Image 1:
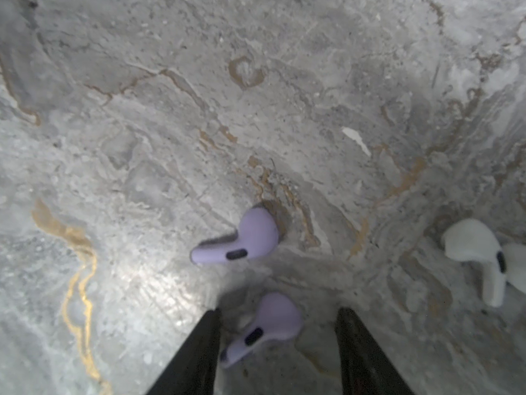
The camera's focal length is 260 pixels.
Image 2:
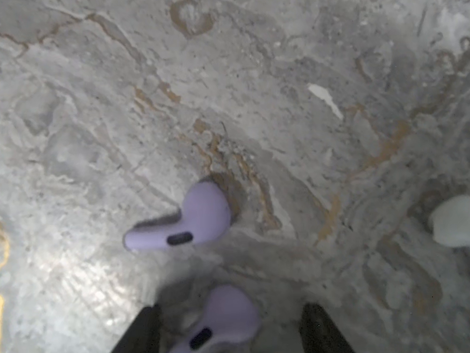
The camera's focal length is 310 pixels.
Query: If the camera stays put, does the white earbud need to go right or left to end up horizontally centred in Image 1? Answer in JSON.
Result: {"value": "left"}
